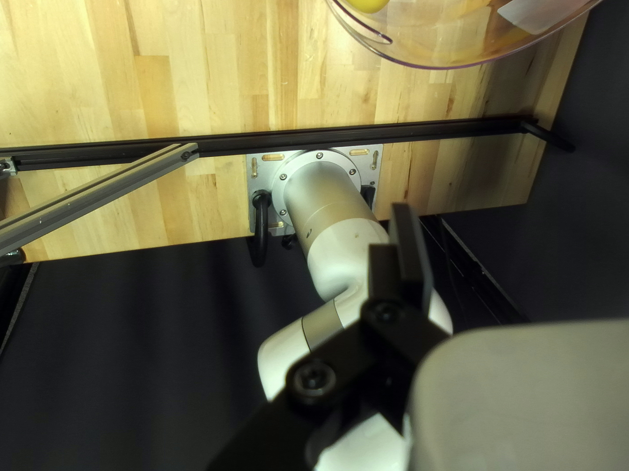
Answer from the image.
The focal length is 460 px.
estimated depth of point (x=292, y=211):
54.1 cm
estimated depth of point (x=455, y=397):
6.7 cm
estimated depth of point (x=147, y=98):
53.2 cm
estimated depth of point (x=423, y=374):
7.3 cm
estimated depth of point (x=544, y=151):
71.2 cm
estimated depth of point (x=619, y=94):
58.9 cm
